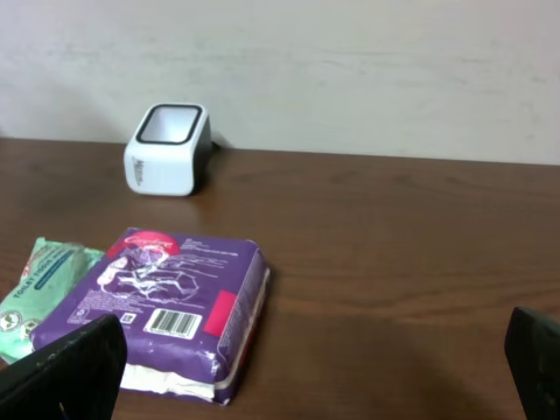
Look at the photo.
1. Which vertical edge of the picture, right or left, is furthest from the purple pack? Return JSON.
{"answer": "right"}
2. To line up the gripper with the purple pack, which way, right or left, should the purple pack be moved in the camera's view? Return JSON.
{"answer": "right"}
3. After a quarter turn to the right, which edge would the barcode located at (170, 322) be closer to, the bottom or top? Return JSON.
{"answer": "top"}
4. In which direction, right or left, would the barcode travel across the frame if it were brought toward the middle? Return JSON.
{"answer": "right"}
